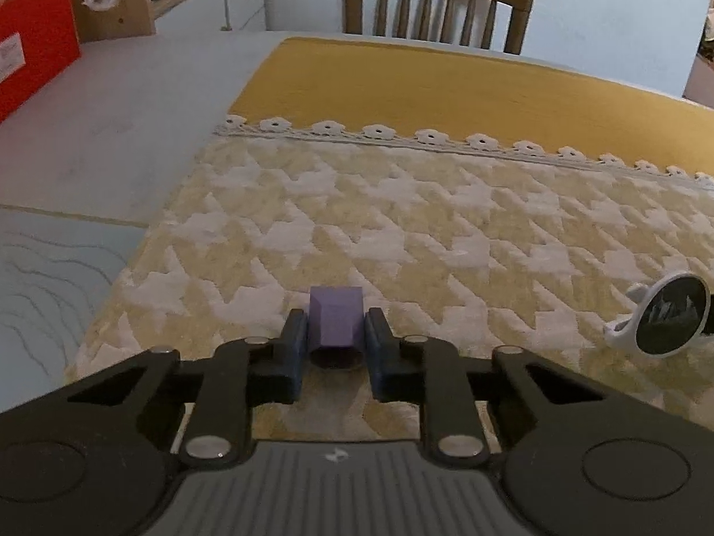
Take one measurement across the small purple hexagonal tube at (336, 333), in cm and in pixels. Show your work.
Physical size ≈ 3.0 cm
Endpoints: (336, 286), (336, 367)
Size in pixels = 367 - 286 = 81 px
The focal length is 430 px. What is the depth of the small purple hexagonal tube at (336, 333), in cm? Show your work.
Distance from the camera = focal length × physical size / size in pixels = 430 × 3.0 / 81 = 15.9 cm
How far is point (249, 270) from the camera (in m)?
0.192
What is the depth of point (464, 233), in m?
0.212
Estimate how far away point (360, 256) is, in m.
0.200
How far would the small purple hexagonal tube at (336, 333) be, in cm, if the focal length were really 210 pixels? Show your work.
Distance from the camera = focal length × physical size / size in pixels = 210 × 3.0 / 81 = 7.8 cm
